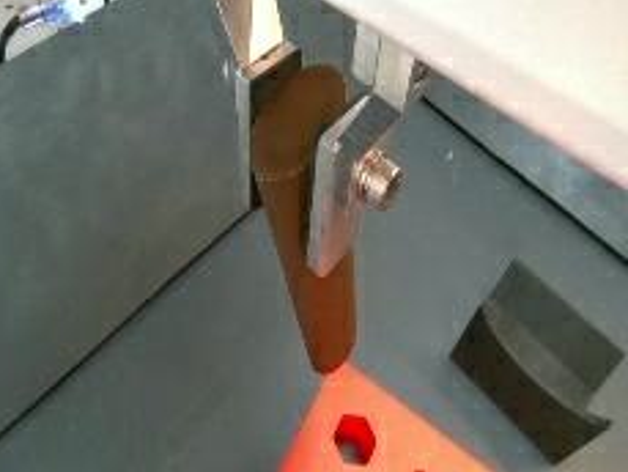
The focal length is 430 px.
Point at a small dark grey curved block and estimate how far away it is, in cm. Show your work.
Pixel: (530, 352)
Edge pixels: (499, 405), (583, 322)
Apparent size = √((583 − 499)² + (405 − 322)²) = 118 px
True size ≈ 11.0 cm
Distance from the camera = focal length × true size / apparent size = 430 × 11.0 / 118 = 40.1 cm
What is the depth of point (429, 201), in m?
0.534
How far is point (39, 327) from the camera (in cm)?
40.3
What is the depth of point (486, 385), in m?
0.421
